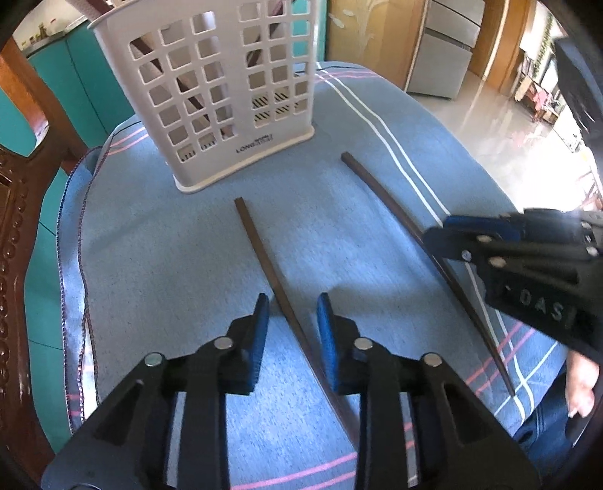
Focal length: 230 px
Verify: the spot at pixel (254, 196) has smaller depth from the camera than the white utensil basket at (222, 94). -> no
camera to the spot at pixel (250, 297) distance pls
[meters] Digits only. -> 0.13
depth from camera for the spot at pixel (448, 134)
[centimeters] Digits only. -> 19
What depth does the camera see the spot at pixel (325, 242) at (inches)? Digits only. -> 6
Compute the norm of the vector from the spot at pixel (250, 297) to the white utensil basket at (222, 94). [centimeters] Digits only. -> 13
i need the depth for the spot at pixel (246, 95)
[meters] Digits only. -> 0.13
